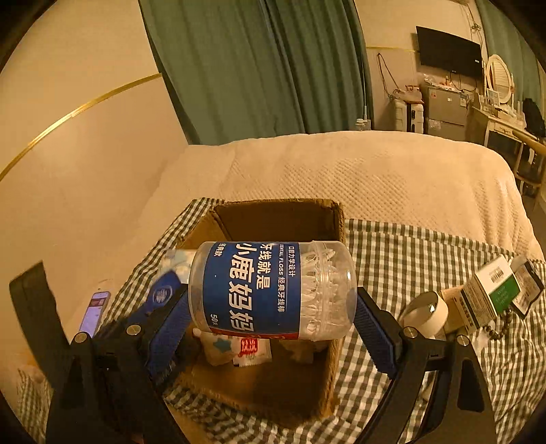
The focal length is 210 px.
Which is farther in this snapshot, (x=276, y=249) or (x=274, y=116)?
(x=274, y=116)

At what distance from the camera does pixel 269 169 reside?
563 mm

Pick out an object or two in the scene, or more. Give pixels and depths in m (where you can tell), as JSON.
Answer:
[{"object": "box", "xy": [273, 219], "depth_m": 0.319}, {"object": "clear dental floss jar", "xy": [270, 290]}]

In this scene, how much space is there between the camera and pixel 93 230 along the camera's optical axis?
20.99 inches

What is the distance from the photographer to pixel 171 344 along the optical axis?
0.241 ft

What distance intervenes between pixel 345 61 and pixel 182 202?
192.9cm

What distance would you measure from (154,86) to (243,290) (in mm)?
996

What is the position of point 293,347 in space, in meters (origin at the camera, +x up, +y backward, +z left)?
(-0.157, -0.246, -0.028)

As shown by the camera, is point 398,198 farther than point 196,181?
No

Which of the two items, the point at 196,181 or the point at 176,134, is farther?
the point at 176,134

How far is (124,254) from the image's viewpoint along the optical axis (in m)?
0.529

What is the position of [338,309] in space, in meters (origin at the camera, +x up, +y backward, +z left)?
(-0.039, -0.092, -0.031)

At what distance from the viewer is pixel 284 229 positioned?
1.066 feet

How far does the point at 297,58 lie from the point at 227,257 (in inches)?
87.21

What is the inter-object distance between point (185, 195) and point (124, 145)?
1.180ft

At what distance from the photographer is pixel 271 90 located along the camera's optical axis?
153.9 cm

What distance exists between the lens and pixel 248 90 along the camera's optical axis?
1.278 m

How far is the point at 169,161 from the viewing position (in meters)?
0.820
